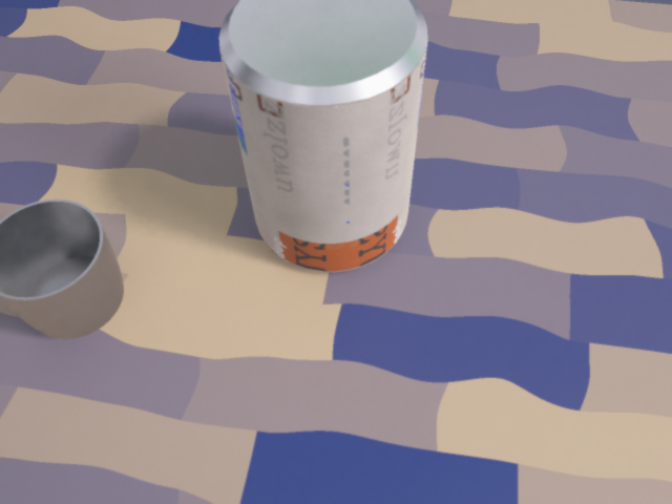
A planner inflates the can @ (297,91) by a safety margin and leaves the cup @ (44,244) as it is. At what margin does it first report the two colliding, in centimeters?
Around 6.3 centimeters.
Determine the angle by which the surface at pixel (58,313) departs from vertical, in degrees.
Around 2°.
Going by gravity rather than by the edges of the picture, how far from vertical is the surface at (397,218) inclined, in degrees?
Around 0°.
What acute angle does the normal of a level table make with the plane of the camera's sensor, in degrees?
Around 56°.
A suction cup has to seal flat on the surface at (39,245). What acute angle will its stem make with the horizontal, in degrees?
Around 5°.
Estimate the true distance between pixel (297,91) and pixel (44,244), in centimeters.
Around 15.2 centimeters.
